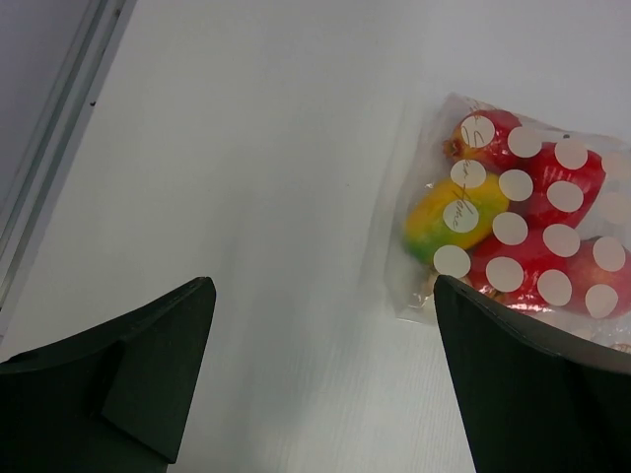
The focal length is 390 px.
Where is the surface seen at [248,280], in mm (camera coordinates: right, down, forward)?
(-67, 40, 360)

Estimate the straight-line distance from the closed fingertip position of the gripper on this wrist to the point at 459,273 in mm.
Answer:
203

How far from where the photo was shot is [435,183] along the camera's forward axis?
354 millimetres

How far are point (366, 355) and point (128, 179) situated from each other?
0.281 m

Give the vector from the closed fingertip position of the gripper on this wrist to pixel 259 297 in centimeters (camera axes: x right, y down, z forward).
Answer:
(-5.7, 3.6, 20.8)

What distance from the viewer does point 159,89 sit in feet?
1.282

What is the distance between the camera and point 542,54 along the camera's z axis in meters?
0.440

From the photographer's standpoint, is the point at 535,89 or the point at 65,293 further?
the point at 535,89

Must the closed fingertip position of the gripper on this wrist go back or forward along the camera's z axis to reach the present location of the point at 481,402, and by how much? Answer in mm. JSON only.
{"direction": "back", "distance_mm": 46}

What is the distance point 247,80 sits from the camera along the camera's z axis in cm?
40.1

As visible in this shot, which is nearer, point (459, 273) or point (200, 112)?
point (459, 273)

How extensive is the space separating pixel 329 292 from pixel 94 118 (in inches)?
11.40

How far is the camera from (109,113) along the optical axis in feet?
1.251

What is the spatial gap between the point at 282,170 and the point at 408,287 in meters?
0.168

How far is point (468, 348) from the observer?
114 millimetres

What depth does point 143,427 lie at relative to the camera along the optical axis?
0.093 metres

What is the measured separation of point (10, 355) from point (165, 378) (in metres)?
0.327

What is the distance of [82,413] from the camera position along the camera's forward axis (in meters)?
0.070

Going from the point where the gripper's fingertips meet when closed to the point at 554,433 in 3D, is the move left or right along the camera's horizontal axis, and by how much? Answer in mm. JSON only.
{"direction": "right", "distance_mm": 43}

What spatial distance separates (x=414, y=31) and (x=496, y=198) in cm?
23.0

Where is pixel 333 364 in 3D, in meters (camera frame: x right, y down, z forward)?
(0.012, 0.116, 0.351)

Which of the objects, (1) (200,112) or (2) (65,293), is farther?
(1) (200,112)

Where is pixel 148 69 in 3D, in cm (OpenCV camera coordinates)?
(-17.8, -17.3, 39.4)

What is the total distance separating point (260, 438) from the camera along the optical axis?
333 millimetres

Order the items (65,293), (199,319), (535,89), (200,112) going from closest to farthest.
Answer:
(199,319), (65,293), (200,112), (535,89)

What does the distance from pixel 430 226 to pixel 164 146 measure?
266 millimetres

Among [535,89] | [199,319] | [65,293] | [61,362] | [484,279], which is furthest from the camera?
[535,89]
